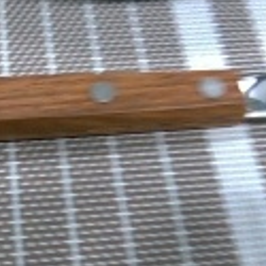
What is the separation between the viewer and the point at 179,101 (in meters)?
0.12

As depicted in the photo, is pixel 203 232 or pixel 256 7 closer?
pixel 203 232

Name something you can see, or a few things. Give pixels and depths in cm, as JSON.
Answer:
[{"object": "wooden handle", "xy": [41, 107], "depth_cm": 10.7}]

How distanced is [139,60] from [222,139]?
0.101ft

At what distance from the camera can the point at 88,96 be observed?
0.11 m

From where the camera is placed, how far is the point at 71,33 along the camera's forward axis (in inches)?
5.25

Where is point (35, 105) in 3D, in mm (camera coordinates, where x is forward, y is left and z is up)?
(107, 23, 7)

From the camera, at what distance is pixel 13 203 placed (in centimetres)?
10.5

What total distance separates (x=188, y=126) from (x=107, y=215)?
1.23 inches

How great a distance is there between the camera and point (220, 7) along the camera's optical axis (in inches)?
5.87

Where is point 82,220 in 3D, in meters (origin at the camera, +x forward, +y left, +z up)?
(0.107, 0.012, -0.020)

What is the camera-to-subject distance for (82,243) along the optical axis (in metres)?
0.10

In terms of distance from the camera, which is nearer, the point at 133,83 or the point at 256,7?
the point at 133,83

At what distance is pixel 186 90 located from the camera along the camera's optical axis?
12.0 cm

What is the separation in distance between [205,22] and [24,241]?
83mm

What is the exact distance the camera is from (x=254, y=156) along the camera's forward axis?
0.13m
